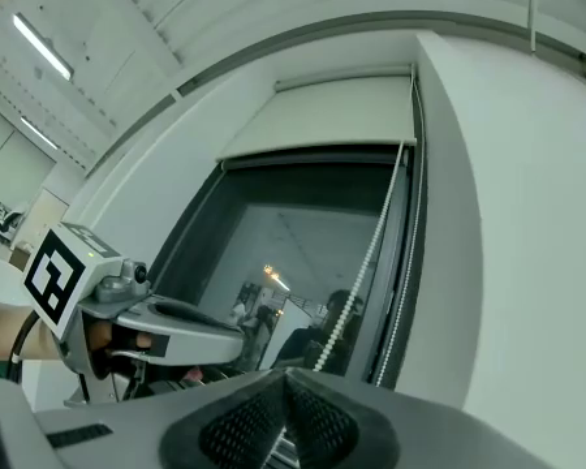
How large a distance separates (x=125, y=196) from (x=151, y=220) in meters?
0.12

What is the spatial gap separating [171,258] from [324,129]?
685mm

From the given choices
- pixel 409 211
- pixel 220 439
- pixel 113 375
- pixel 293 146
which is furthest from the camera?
pixel 293 146

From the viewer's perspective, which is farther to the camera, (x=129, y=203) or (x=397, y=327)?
(x=129, y=203)

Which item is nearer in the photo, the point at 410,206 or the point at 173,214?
the point at 410,206

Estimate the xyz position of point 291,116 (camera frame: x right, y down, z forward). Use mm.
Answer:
(-5, -481, 764)

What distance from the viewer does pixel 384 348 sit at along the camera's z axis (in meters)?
0.27

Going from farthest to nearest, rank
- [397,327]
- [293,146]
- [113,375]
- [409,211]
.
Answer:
[293,146]
[409,211]
[397,327]
[113,375]

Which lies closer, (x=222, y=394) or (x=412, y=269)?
(x=222, y=394)

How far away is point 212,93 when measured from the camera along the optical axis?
723 millimetres

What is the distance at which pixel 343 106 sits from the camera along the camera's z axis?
0.70m

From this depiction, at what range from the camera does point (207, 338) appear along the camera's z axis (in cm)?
13.5

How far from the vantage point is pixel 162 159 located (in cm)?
59.4

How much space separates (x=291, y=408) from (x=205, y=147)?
2.837 ft

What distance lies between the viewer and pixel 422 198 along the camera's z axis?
0.42 metres

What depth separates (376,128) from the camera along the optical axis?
1.874 ft

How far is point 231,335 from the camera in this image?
14.8 centimetres

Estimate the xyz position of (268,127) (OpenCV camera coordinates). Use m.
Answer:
(-0.093, -0.437, 0.765)

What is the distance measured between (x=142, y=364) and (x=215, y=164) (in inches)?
31.31

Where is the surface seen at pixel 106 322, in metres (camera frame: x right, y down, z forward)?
(-0.151, 0.065, 0.110)

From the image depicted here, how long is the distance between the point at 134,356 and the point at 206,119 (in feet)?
2.82

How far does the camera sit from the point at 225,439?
4.8cm

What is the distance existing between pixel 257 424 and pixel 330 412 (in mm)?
36
